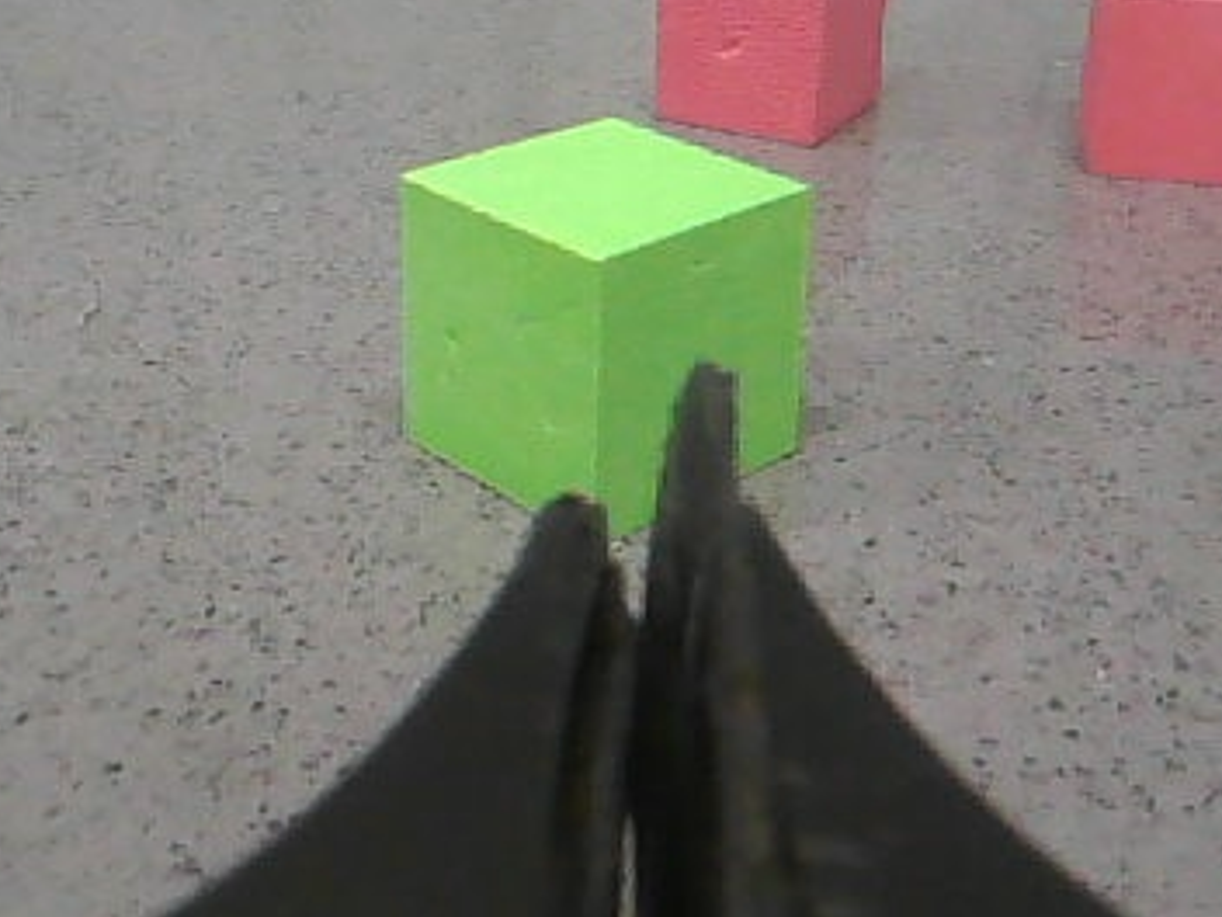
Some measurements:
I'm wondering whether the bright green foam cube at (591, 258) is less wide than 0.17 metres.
yes
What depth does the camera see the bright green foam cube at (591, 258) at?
about 30.9 centimetres
